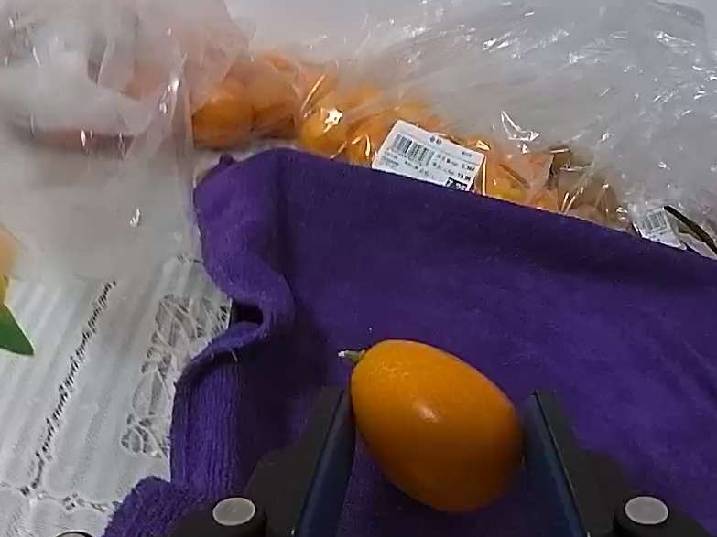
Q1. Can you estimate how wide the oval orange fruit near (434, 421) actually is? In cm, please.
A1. 4.1

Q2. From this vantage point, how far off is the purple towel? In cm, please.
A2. 29.4

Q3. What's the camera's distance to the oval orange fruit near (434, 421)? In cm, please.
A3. 11.1

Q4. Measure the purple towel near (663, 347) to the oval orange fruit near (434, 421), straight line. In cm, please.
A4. 22.3

